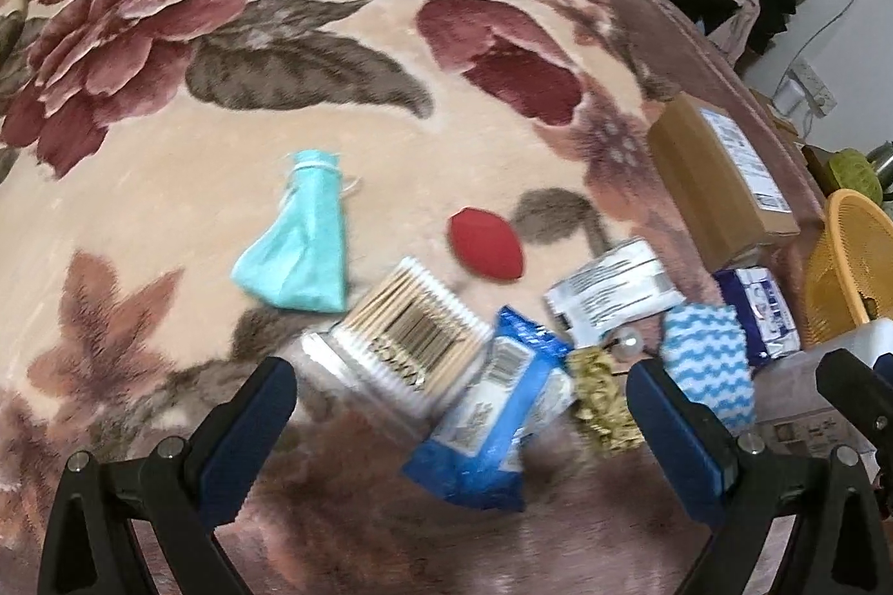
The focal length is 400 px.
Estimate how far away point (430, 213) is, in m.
0.276
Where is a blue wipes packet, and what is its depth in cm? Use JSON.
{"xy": [468, 463], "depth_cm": 18.4}
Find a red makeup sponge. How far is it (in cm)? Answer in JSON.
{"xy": [486, 245], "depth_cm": 25.6}
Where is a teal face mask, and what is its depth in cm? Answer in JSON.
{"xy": [296, 265], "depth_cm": 19.9}
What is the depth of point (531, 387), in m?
0.207
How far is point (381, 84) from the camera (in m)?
0.333
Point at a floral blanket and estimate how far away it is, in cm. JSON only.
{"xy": [249, 24], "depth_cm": 36.9}
